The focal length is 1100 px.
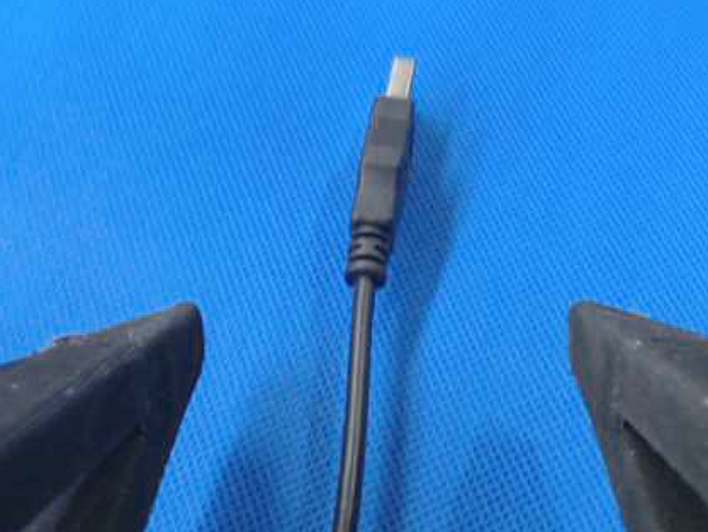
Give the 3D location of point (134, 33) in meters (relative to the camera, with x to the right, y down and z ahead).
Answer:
(-0.046, -0.048, 0.233)

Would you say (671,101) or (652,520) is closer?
(652,520)

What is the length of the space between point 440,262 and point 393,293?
0.01 metres

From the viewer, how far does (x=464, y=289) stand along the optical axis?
195mm

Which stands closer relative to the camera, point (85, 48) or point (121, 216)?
point (121, 216)

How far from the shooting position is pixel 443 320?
0.629 ft

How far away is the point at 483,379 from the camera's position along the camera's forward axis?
7.30 inches

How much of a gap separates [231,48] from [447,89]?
0.05 metres

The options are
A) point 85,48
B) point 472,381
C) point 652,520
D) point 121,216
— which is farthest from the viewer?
point 85,48

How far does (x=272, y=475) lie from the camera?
0.17 meters

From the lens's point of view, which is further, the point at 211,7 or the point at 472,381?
the point at 211,7

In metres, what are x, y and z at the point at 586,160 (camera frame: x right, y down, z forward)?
(0.045, -0.020, 0.213)

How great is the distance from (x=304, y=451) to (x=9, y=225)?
0.07 meters

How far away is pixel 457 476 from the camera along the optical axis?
0.18 meters

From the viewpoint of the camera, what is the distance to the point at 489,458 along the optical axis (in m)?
0.18

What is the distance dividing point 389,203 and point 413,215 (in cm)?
2.8

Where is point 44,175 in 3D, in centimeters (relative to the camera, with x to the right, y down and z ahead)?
(-5.8, -1.7, 21.1)

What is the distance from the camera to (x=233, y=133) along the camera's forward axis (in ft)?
0.71

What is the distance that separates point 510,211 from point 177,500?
0.08 m

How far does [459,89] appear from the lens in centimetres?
22.2

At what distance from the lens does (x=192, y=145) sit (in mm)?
215

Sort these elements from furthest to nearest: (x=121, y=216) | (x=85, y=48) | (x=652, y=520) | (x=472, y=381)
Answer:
(x=85, y=48)
(x=121, y=216)
(x=472, y=381)
(x=652, y=520)

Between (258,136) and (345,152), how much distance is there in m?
0.02
